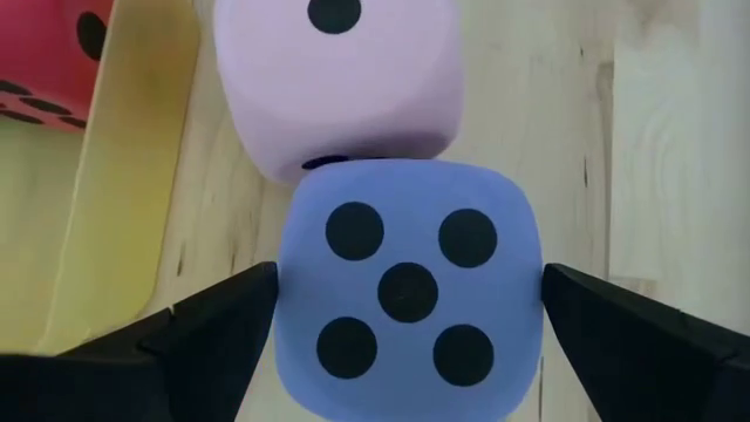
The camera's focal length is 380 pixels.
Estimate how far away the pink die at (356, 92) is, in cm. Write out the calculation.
Real span ≈ 7.6 cm
Opposite edges: (225, 92), (462, 92)
Apparent span = 462 - 225 = 237 px
Distance from the camera = focal length * real span / apparent span = 380 * 7.6 / 237 = 12.2 cm
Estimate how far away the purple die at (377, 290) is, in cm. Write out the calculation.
Real span ≈ 7.4 cm
Opposite edges: (280, 290), (539, 290)
Apparent span = 539 - 280 = 259 px
Distance from the camera = focal length * real span / apparent span = 380 * 7.4 / 259 = 10.9 cm
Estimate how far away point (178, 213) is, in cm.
19.5
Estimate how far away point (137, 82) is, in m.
0.153
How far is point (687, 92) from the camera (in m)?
0.196
